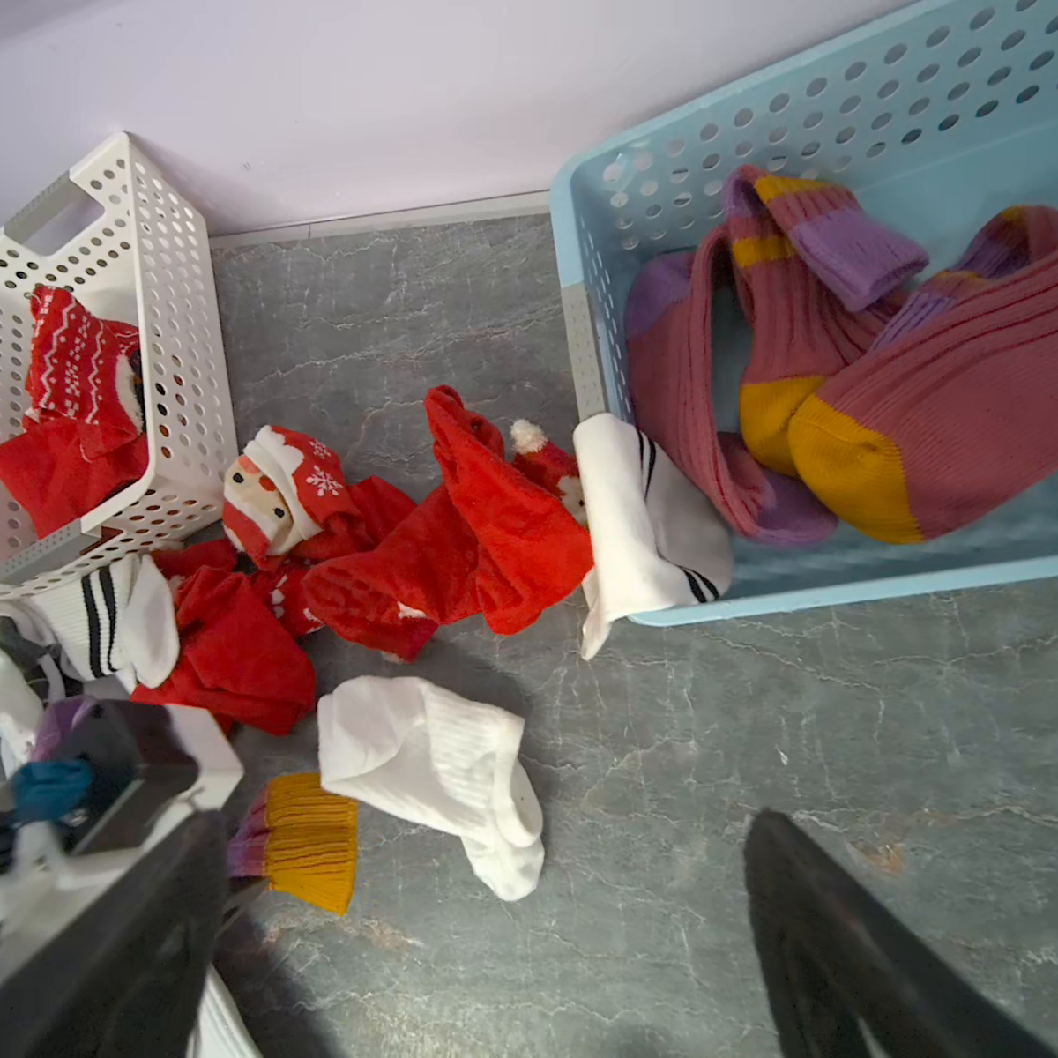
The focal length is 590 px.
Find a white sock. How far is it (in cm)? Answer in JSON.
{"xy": [413, 747], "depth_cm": 29.5}
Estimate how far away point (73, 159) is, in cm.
48.3
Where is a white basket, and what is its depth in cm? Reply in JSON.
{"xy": [137, 262], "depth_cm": 40.3}
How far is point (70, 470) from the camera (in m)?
0.413
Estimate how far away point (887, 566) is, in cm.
26.1
